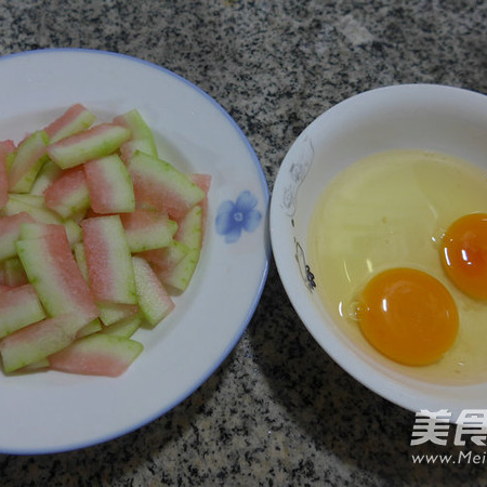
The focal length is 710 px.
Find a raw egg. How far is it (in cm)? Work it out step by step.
Location: (408, 316)
Endpoints: (367, 285), (449, 347)
Apparent size = √((449 - 367)² + (347 - 285)²) = 103 px
Real size ≈ 4.3 cm
Distance = focal length · real size / apparent size = 710 · 4.3 / 103 = 29.6 cm
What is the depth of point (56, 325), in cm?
27.8
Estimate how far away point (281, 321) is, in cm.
31.6
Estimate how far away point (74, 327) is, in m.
0.278
